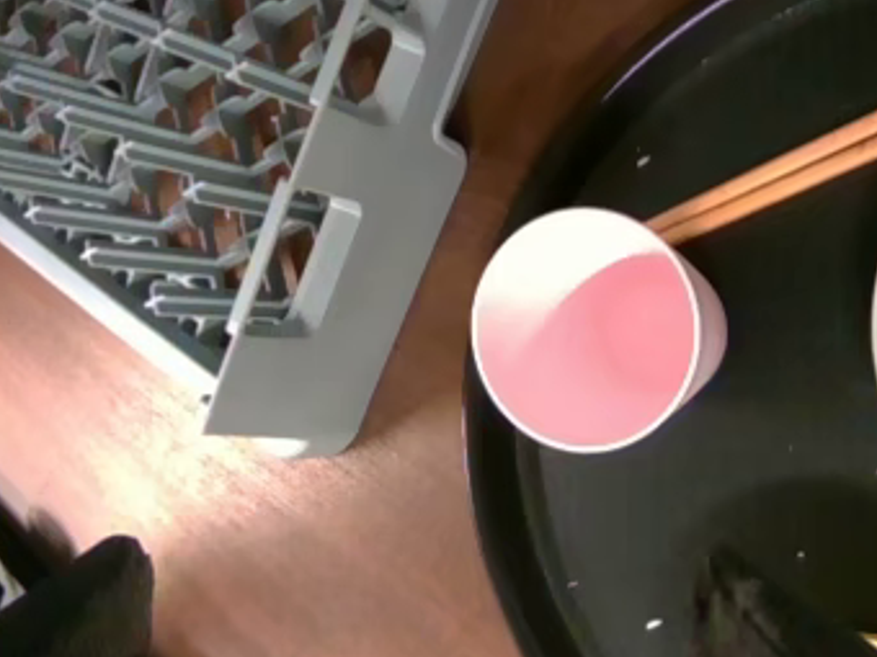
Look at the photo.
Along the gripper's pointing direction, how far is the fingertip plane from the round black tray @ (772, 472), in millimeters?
181 mm in the pointing direction.
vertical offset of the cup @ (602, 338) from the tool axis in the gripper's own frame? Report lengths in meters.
In the gripper's frame, the vertical correction needed to align with the cup @ (602, 338) is 0.077 m down.
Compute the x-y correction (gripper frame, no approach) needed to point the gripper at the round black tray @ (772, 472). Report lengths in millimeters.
The gripper should go 133 mm to the right and 125 mm down.
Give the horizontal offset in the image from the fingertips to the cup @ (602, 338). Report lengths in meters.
It's 0.068 m to the right.
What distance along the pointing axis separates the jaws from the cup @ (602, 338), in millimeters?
199 mm forward.
